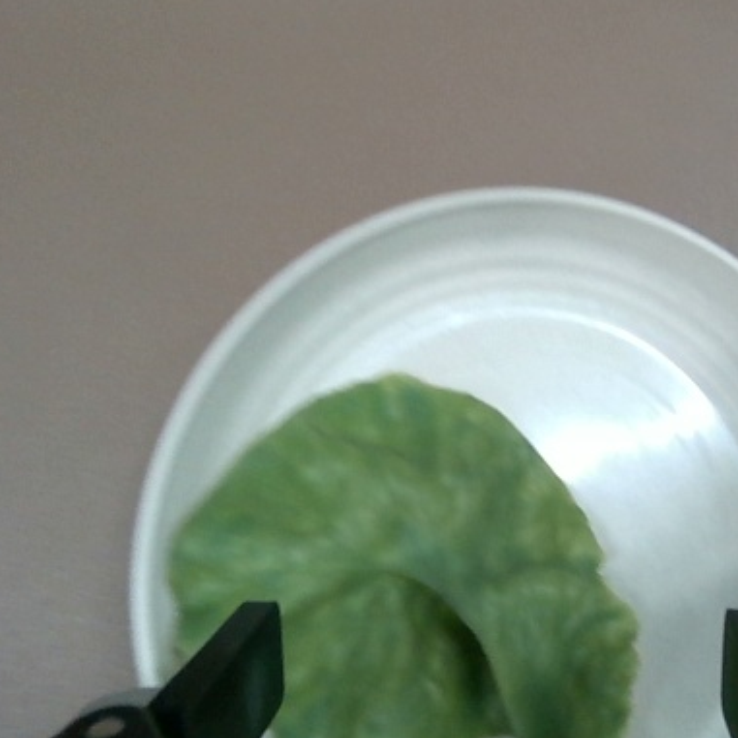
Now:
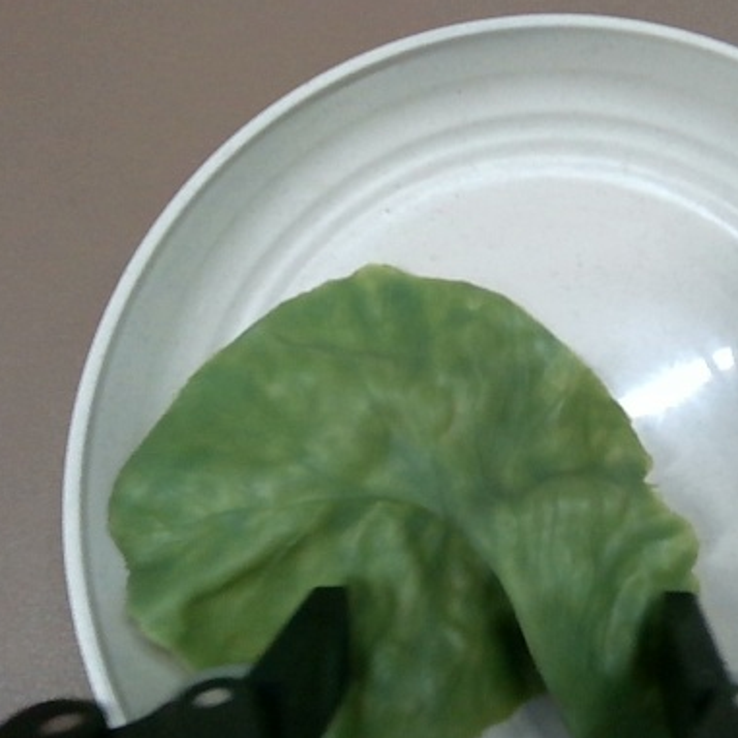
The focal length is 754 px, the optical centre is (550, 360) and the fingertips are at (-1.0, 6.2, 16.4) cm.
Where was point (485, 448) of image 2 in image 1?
[475, 538]
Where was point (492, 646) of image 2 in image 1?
[462, 696]
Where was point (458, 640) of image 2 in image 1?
[435, 690]
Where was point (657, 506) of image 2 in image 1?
[608, 594]
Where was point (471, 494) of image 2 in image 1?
[465, 576]
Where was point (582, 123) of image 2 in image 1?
[574, 273]
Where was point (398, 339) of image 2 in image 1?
[412, 441]
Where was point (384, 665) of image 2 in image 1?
[377, 709]
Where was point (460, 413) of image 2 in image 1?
[459, 508]
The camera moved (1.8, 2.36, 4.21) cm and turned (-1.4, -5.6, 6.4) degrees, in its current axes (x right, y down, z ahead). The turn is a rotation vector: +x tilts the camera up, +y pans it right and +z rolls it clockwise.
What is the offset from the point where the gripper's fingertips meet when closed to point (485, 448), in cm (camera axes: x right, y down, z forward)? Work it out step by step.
In image 1: (475, 538)
Lens distortion: small
With the camera's turn undone = (475, 538) rotated by (1.4, 5.6, -6.4) degrees = (568, 521)
Parallax in x = 568 - 485 = 83 px
Pixels from centre = 568 - 550 = 18 px
Depth = (focal length * move right - pixels from centre * move ahead) / parallax = (754 * 1.8 - 18 * 4.21) / 83 = (1357.2 - 75.78) / 83 = 1281.42 / 83 = 15.4 cm
Right of the camera = (x - centre x) * depth / focal length = (485 - 550) * 15.4 / 754 = -1.3 cm
Down from the camera = (y - centre y) * depth / focal length = (448 - 360) * 15.4 / 754 = 1.8 cm
Offset = (right, down, depth) - fingertips = (-1.3, 1.8, 15.4) - (-1.0, 6.2, 16.4) = (-0.3, -4.4, -1.0) cm
Between the fingers? no
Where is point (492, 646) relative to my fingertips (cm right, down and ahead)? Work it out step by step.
In image 1: (462, 696)
Lens distortion: small
With the camera's turn undone = (462, 696) rotated by (1.4, 5.6, -6.4) degrees = (573, 676)
Parallax in x = 573 - 492 = 81 px
Pixels from centre = 573 - 550 = 23 px
Depth = (focal length * move right - pixels from centre * move ahead) / parallax = (754 * 1.8 - 23 * 4.21) / 81 = (1357.2 - 96.83) / 81 = 1260.37 / 81 = 15.6 cm
Right of the camera = (x - centre x) * depth / focal length = (492 - 550) * 15.6 / 754 = -1.2 cm
Down from the camera = (y - centre y) * depth / focal length = (646 - 360) * 15.6 / 754 = 5.9 cm
Offset = (right, down, depth) - fingertips = (-1.2, 5.9, 15.6) - (-1.0, 6.2, 16.4) = (-0.2, -0.3, -0.8) cm
Between the fingers? yes
